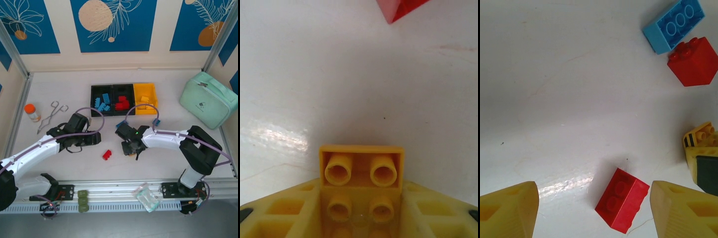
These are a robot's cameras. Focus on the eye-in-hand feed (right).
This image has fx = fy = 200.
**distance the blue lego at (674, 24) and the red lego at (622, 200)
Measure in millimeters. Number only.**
176

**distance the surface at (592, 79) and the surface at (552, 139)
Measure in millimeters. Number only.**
66

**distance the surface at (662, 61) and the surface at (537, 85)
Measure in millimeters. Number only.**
140

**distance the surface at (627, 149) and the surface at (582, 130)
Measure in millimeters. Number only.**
54

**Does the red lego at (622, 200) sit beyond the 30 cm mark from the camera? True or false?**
false

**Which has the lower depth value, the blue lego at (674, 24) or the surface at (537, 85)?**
surface at (537, 85)

